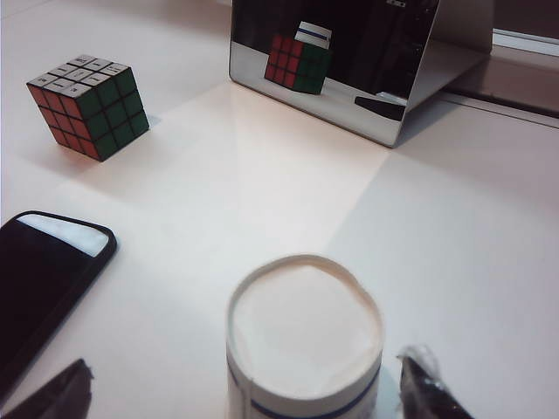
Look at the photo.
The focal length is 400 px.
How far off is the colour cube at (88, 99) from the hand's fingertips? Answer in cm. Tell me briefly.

Around 27.1cm, I'd say.

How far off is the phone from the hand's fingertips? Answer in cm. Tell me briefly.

Around 20.3cm, I'd say.

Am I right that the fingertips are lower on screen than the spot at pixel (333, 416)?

No.

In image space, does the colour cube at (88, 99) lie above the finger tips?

Yes.

